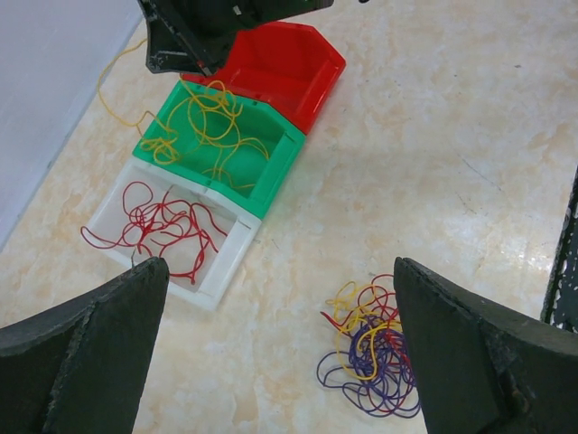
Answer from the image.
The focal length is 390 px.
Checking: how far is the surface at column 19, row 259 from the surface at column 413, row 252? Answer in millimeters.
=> 562 millimeters.
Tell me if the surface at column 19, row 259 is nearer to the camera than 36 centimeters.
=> No.
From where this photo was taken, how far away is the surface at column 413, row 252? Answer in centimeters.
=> 43.8 centimeters.
